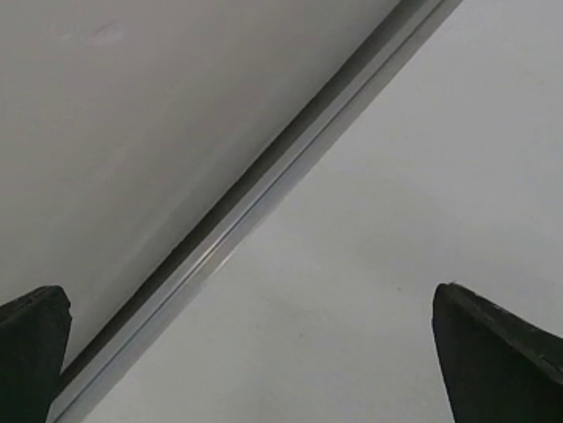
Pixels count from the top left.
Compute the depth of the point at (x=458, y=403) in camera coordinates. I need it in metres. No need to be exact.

0.13 m

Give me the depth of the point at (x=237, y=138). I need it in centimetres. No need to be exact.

41 cm

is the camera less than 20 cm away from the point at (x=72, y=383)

no

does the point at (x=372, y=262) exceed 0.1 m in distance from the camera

yes

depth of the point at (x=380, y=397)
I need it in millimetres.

255 mm

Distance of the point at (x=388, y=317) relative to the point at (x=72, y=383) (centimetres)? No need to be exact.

18 cm

